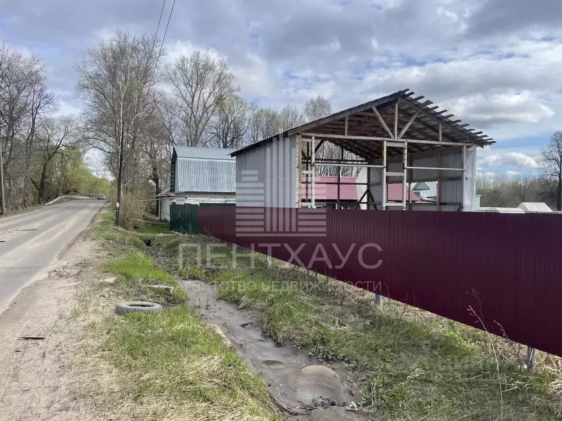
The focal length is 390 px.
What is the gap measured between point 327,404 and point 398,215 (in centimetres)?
321

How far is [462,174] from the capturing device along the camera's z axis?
13711 mm

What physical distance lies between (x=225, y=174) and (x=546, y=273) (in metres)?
26.1

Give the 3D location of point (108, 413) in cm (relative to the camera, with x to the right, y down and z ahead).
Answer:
(-136, 160, 306)

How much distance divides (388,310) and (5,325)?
223 inches

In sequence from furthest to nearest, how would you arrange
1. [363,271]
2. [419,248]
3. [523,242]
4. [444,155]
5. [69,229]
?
1. [69,229]
2. [444,155]
3. [363,271]
4. [419,248]
5. [523,242]

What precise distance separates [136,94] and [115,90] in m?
1.95

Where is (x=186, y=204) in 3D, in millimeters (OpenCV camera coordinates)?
(-5148, -315, 21250)

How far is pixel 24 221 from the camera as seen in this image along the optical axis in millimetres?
21688

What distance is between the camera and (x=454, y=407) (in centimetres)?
363

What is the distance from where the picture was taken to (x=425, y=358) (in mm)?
4602

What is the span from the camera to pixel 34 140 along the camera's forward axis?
39.0 meters

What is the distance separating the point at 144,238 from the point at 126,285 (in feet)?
35.2

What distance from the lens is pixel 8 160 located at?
30.5 meters

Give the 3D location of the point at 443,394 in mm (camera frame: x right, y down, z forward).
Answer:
(1606, 1823, 3848)

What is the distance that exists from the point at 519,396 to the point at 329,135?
31.0 feet

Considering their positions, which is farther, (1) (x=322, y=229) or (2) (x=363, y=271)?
(1) (x=322, y=229)

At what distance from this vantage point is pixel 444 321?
5914mm

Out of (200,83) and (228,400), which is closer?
(228,400)

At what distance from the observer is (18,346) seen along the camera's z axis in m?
4.49

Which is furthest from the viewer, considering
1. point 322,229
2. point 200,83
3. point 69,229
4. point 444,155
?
point 200,83

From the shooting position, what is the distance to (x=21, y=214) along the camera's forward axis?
91.6ft

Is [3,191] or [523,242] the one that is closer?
[523,242]
